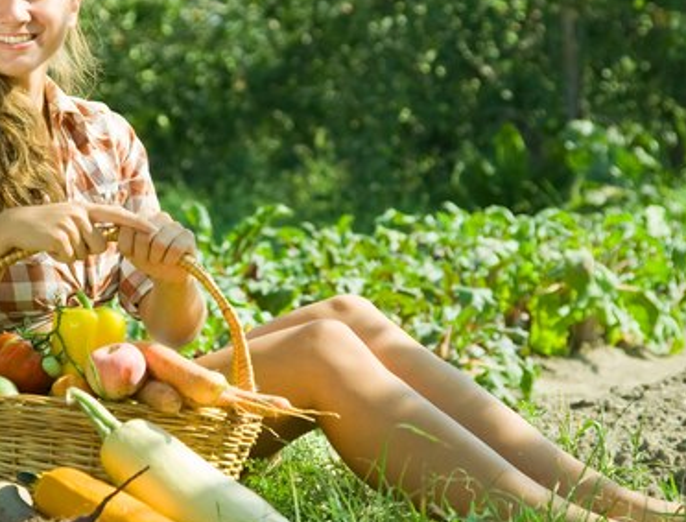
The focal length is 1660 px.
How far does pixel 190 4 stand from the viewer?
37.3ft

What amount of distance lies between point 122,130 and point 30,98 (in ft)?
0.94

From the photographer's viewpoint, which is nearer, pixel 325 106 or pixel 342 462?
pixel 342 462

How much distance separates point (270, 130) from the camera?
36.9 ft

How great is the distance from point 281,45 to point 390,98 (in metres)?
1.01

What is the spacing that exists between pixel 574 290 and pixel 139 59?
235 inches

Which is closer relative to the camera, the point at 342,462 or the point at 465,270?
the point at 342,462

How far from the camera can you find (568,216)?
6709mm

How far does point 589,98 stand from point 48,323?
26.2 feet

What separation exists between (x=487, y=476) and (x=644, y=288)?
303cm

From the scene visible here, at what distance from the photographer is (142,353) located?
3.07 m

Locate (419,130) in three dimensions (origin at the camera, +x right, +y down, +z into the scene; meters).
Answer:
(0.48, -0.83, 10.48)

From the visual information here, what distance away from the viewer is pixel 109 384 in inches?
118

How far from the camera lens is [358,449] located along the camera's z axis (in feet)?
10.6

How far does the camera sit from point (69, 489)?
9.46 ft

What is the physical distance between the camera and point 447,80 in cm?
1054

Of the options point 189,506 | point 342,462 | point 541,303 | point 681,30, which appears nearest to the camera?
point 189,506

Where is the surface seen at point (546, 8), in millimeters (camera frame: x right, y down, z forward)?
(1295, -1606, 10541)

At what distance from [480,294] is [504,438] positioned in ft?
6.59

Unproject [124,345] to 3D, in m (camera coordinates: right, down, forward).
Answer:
(-0.40, 0.15, 3.03)

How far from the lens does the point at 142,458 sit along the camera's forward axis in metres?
2.91

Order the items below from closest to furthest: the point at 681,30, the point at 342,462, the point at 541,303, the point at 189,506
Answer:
the point at 189,506
the point at 342,462
the point at 541,303
the point at 681,30

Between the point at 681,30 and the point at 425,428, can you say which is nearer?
the point at 425,428
